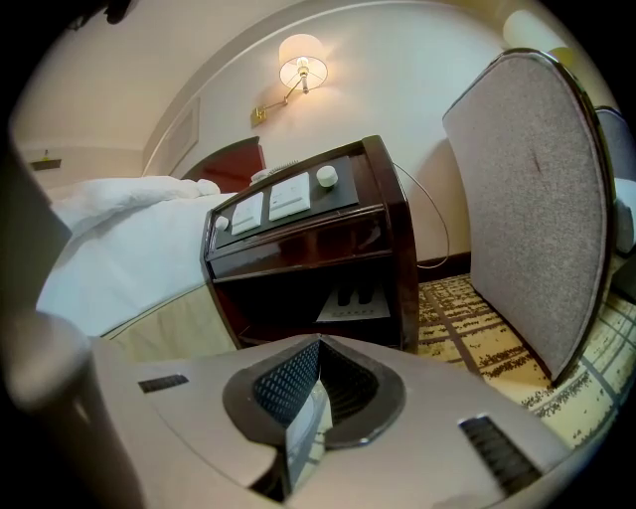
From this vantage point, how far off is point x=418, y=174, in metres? 0.564
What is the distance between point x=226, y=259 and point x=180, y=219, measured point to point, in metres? 0.217
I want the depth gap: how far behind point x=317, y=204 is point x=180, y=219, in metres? 0.094
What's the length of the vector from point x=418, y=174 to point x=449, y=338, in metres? 0.672
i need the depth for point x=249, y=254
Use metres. 0.304
